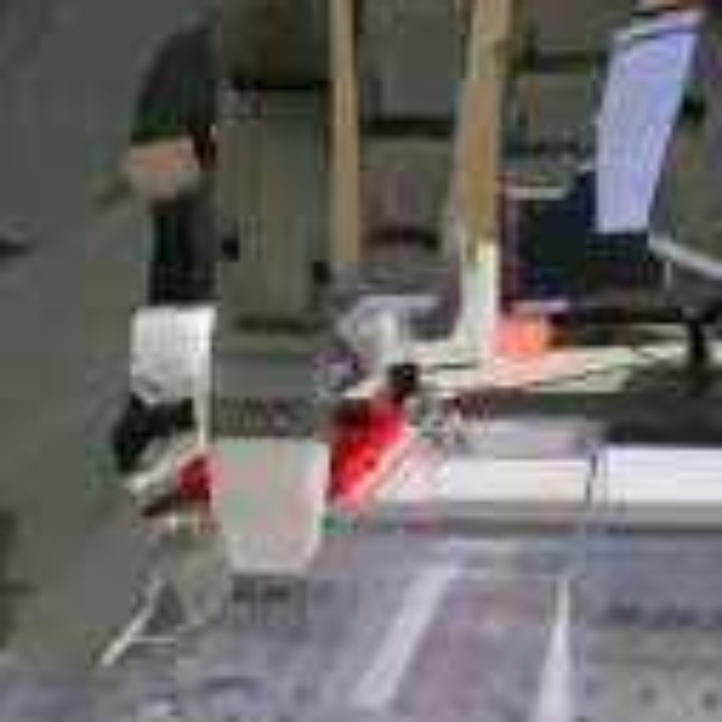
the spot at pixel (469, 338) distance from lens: 153 centimeters
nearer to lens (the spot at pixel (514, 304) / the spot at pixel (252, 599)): The spot at pixel (252, 599)
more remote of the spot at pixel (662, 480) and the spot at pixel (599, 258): The spot at pixel (599, 258)
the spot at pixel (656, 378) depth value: 110 centimeters
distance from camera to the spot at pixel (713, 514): 70 centimeters
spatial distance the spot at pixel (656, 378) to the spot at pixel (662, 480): 36 centimeters
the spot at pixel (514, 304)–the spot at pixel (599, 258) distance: 13 centimeters
